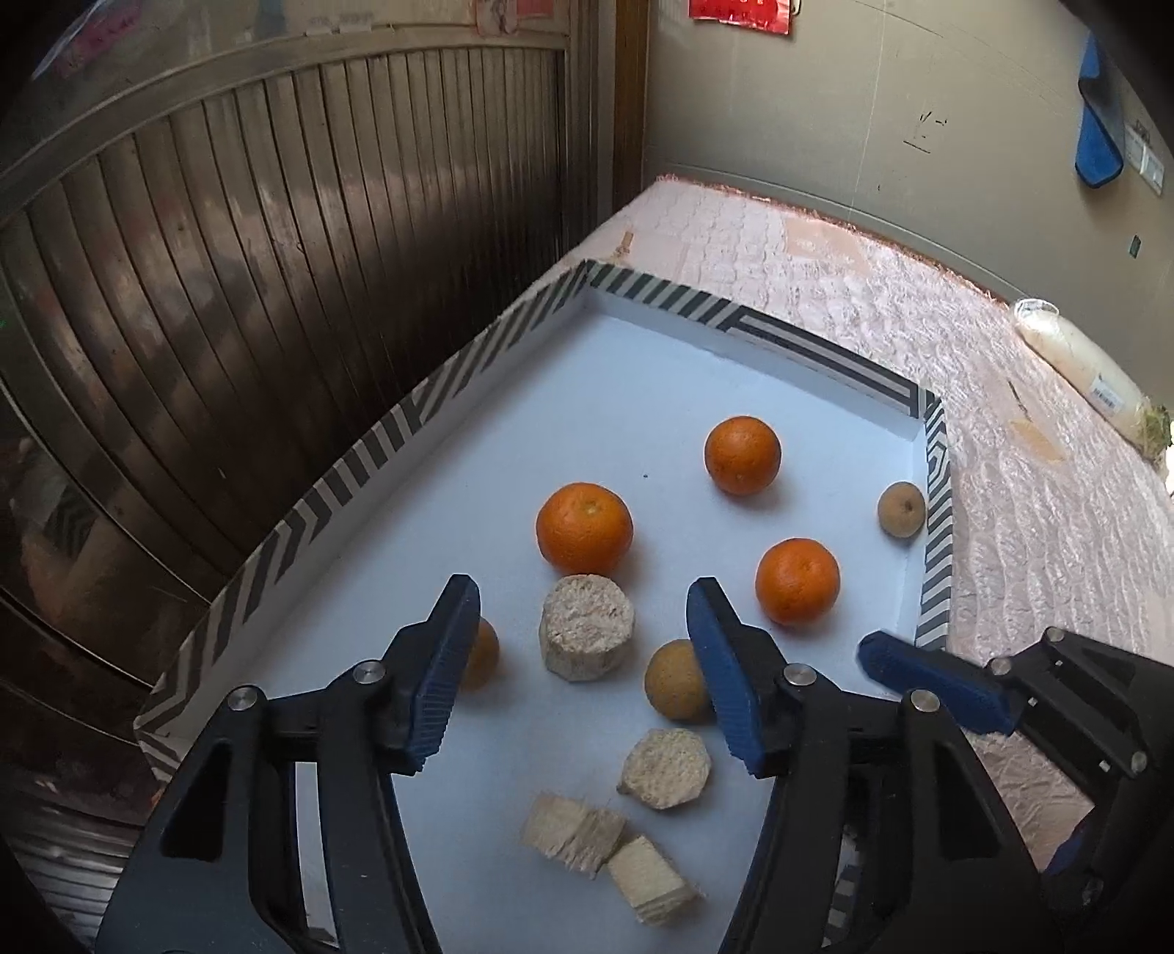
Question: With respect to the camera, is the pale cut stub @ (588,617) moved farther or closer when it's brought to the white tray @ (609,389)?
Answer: farther

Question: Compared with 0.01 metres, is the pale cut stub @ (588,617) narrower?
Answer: no

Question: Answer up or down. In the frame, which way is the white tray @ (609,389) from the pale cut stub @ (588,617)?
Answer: up

